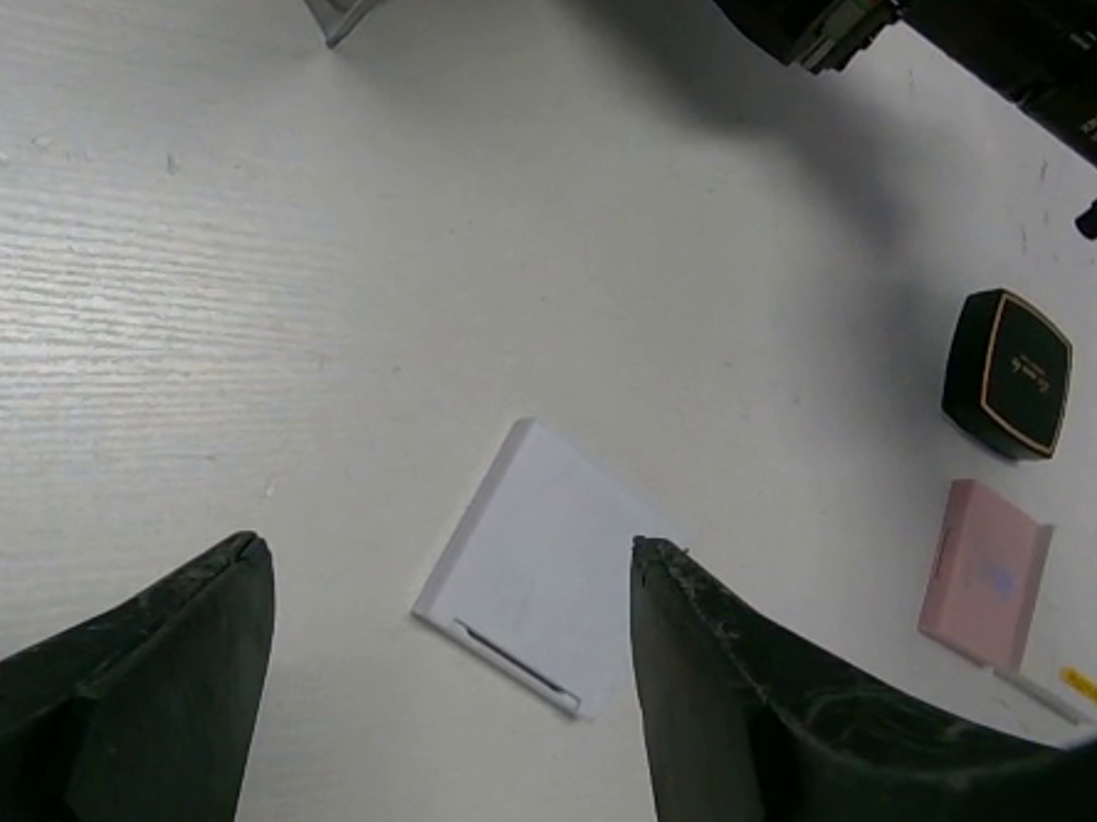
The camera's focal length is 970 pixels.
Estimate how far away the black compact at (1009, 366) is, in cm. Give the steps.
Physical size ≈ 7.2 cm
Opposite edges: (993, 449), (1023, 299)
Size in the image = √((1023 - 993)² + (449 - 299)²) = 153 px
Distance = focal length × physical size / size in the image = 970 × 7.2 / 153 = 45.6 cm
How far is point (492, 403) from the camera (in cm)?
32.7
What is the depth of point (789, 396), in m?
0.40
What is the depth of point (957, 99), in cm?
46.5
